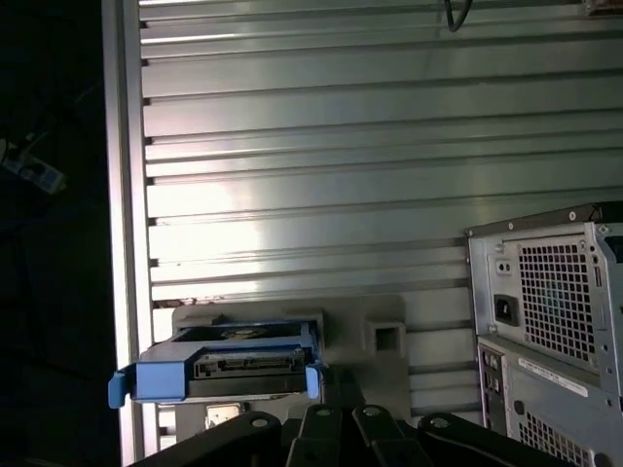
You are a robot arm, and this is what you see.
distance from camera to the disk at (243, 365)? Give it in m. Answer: Approximately 0.212 meters
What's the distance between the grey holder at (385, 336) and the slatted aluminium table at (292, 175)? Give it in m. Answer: Approximately 0.174 meters
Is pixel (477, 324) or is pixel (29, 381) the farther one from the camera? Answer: Pixel (29, 381)
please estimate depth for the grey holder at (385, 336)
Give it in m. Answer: Approximately 0.349 meters
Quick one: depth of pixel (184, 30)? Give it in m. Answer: Approximately 0.379 meters
